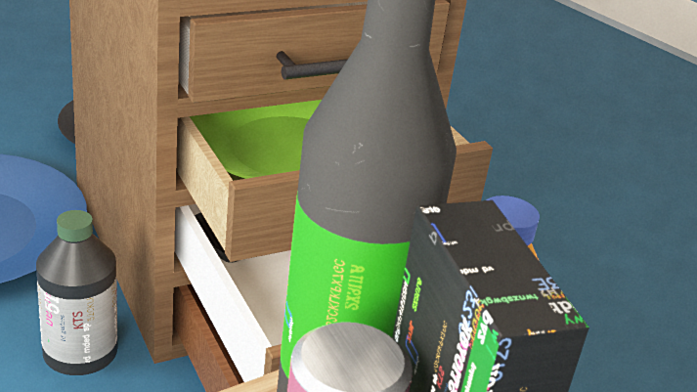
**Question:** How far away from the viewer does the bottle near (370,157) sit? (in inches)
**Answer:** 17.2

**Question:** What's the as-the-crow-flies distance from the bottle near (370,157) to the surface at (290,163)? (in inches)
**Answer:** 16.4

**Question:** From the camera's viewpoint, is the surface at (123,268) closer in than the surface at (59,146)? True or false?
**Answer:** true

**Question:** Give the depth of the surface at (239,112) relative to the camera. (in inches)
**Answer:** 35.7

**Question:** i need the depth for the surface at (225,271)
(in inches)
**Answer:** 30.4

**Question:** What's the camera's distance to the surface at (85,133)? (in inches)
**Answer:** 40.6

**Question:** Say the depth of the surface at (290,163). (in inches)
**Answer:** 33.5

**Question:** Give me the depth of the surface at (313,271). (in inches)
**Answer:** 18.9

